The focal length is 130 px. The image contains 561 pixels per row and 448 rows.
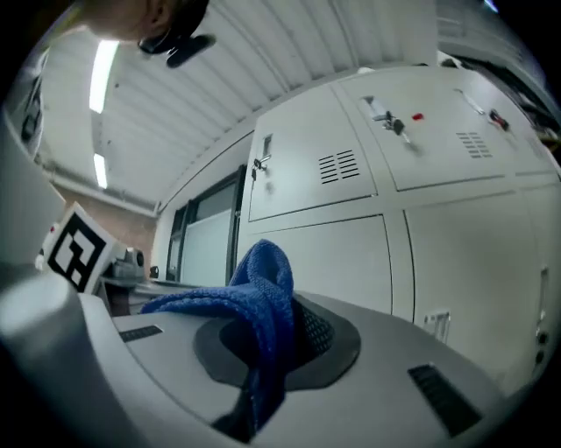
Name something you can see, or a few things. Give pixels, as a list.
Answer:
- cloth (255, 299)

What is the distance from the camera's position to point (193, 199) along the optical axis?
2.500m

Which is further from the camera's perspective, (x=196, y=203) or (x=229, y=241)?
(x=196, y=203)

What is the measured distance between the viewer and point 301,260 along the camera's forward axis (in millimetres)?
214

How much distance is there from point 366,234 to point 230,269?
1.363 metres

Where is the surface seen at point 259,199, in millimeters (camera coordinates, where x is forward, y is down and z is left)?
(303, -56, 51)

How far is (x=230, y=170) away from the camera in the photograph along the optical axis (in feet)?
5.922

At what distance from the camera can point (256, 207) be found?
11.86 inches

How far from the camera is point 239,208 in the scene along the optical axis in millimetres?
1514

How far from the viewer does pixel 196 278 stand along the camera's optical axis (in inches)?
69.10

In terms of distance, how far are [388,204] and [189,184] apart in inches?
107.06

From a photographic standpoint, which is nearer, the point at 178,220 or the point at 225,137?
the point at 225,137

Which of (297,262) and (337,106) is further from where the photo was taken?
(337,106)

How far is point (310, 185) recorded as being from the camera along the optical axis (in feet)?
0.786

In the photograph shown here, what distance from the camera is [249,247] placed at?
0.282 meters

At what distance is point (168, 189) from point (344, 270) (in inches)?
143.08

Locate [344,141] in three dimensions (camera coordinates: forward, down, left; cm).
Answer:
(22.4, -16.4, -12.4)

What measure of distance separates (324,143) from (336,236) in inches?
7.71
